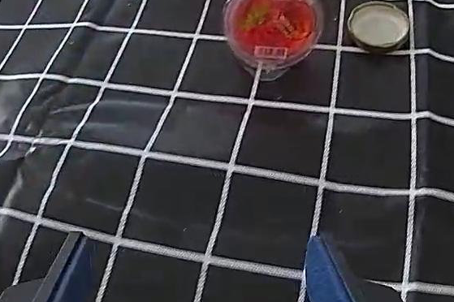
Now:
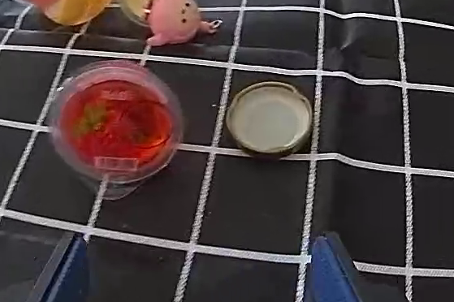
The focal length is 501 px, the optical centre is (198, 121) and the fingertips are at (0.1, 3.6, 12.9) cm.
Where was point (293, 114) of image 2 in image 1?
[395, 24]
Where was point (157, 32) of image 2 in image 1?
out of view
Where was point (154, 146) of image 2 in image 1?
[300, 38]
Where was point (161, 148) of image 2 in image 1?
[305, 40]
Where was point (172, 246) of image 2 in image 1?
[318, 112]
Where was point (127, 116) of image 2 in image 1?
[283, 13]
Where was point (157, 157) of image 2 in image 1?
[302, 48]
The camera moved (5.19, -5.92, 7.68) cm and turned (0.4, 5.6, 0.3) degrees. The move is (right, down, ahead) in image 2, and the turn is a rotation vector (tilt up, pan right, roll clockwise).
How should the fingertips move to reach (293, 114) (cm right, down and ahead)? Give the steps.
In image 1: (395, 24)
Lens distortion: too large to triangulate
Depth by eye: about 23.9 cm
Right of the camera = (x - centre x) * depth / focal length = (293 - 198) * 23.9 / 501 = 4.5 cm
Down from the camera = (y - centre y) * depth / focal length = (114 - 121) * 23.9 / 501 = -0.3 cm
Offset = (right, down, depth) - fingertips = (4.5, -0.3, 23.9) - (0.1, 3.6, 12.9) = (4.4, -3.9, 11.0) cm
Between the fingers? no
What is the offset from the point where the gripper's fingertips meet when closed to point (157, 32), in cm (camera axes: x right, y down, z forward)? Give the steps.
In image 1: out of view, so can't triangulate
Depth by eye: about 27.6 cm
Right of the camera = (x - centre x) * depth / focal length = (157 - 198) * 27.6 / 501 = -2.3 cm
Down from the camera = (y - centre y) * depth / focal length = (32 - 121) * 27.6 / 501 = -4.9 cm
Offset = (right, down, depth) - fingertips = (-2.3, -4.9, 27.6) - (0.1, 3.6, 12.9) = (-2.4, -8.5, 14.7) cm
Between the fingers? no
